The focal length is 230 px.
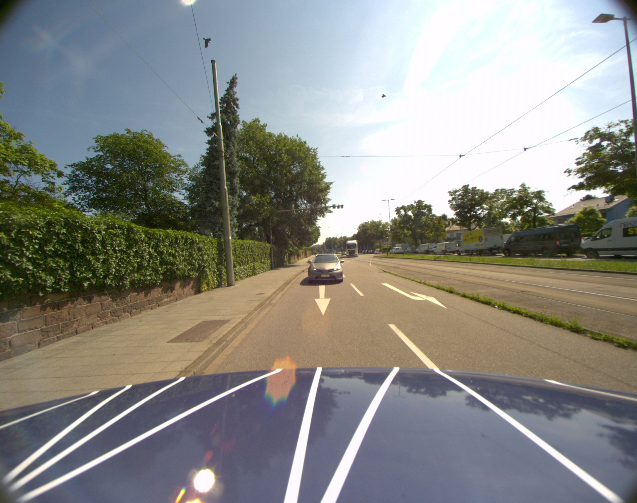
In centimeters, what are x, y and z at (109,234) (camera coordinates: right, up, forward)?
(-451, 35, 493)

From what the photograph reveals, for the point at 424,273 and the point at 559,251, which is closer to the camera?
the point at 424,273

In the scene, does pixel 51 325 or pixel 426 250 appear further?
pixel 426 250

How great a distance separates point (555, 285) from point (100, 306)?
1351 centimetres

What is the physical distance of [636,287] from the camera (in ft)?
23.1

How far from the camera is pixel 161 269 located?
655 centimetres

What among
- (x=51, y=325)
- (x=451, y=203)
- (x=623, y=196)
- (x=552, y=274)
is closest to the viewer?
(x=51, y=325)

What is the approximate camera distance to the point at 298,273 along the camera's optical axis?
57.7 ft

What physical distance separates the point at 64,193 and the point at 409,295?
21.3m

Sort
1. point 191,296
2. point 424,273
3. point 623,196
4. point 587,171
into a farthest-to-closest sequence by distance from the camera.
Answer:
1. point 587,171
2. point 623,196
3. point 424,273
4. point 191,296

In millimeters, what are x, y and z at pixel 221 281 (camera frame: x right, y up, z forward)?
(-4544, -1414, 10690)

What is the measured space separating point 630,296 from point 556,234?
53.9 feet

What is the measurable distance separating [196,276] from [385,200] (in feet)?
123

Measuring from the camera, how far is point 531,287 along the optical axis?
8.16m

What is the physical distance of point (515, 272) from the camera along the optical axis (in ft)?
38.9

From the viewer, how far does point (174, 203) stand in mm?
18585

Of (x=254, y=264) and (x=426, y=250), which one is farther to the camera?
(x=426, y=250)

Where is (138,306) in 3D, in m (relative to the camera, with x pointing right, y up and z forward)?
(-4.77, -1.46, 6.05)

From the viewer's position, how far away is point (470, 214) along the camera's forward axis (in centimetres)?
3289

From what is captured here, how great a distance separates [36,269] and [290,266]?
22.9 metres

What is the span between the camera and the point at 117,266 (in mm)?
5242

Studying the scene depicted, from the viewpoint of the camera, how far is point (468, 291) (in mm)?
8128

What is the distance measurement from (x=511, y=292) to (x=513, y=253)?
19803 mm
